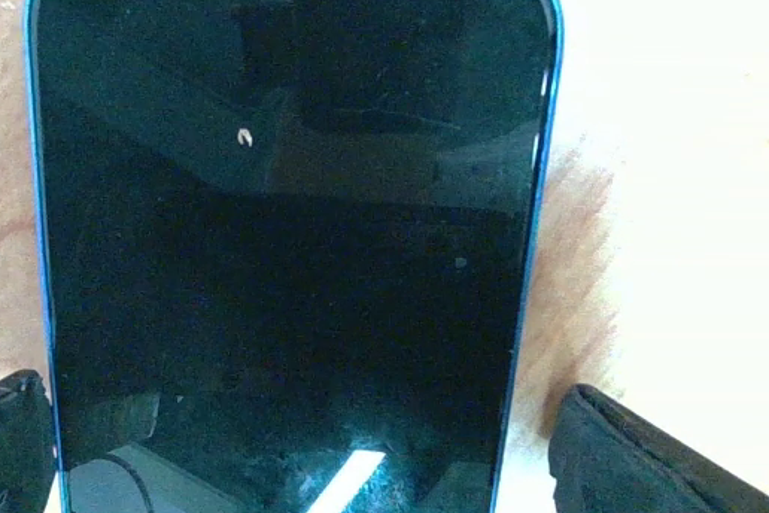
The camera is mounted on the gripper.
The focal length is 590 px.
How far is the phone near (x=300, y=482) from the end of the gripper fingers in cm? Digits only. 1.3
